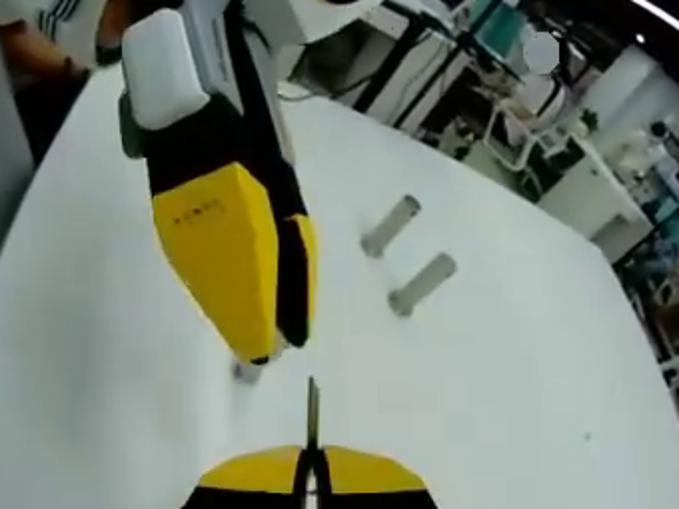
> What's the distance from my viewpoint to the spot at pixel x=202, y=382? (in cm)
22.5 cm.
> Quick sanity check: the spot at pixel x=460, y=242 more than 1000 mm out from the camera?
No.
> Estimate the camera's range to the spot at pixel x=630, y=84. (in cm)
437.3 cm.
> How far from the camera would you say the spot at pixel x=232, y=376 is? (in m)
0.238 m.
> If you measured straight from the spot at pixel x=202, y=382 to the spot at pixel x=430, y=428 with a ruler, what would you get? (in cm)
17.5 cm.
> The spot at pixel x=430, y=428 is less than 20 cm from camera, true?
No.
